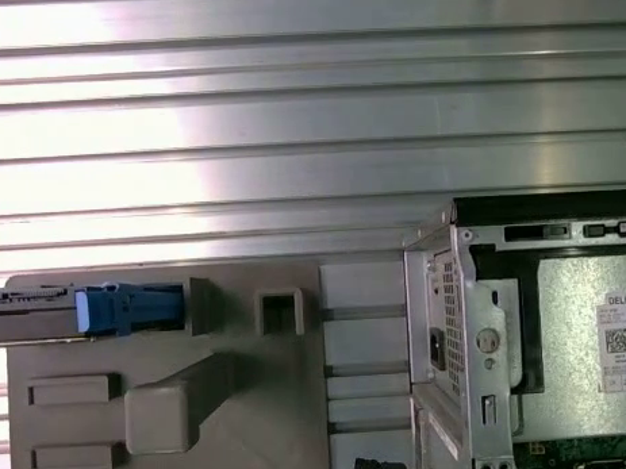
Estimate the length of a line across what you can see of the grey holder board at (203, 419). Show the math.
Actual span ~ 21.5 cm
Endpoints: (11, 429), (325, 413)
Span in the image = sqrt((325 - 11)**2 + (429 - 413)**2) = 314 px
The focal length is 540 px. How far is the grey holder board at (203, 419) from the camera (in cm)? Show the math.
Depth = focal length * actual span / span in the image = 540 * 21.5 / 314 = 37.0 cm
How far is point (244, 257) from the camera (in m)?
0.38
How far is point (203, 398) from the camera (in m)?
0.28
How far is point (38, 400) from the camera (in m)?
0.36
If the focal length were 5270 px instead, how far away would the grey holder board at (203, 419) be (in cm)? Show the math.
Depth = focal length * actual span / span in the image = 5270 * 21.5 / 314 = 360.8 cm
